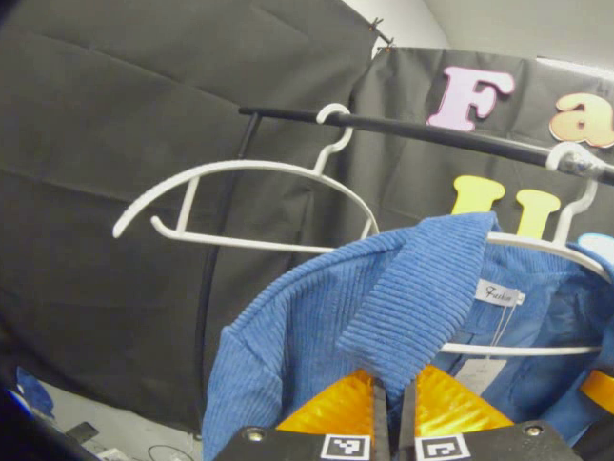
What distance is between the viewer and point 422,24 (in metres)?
1.748

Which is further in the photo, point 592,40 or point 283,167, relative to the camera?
point 592,40

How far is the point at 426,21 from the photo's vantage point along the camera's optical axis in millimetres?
1768

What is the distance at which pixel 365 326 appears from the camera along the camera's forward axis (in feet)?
0.440

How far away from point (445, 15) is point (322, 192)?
7.706 feet

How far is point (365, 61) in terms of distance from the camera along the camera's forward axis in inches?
44.87

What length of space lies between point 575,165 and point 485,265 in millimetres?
116

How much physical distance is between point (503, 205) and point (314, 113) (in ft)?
2.304

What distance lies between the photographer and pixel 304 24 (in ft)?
2.988

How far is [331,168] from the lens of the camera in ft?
3.665

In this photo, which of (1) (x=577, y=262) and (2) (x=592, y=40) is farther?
(2) (x=592, y=40)

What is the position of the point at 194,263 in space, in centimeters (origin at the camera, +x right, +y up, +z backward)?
(-36.6, -12.3, -93.0)

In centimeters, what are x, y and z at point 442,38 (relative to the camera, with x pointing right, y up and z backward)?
(108.5, 193.6, -197.9)

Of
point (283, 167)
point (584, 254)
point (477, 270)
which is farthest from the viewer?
point (283, 167)

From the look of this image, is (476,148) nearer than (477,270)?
No

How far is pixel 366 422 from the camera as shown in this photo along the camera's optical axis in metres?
0.084

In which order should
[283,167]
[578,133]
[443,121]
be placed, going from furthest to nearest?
[443,121], [578,133], [283,167]

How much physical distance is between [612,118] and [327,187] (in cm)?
106.2

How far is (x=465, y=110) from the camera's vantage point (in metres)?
0.885

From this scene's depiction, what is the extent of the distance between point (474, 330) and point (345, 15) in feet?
4.567

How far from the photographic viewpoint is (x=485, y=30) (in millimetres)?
1755

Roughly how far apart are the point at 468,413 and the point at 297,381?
0.422ft

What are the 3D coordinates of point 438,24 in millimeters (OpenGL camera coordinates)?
(1030, 2073, -1904)
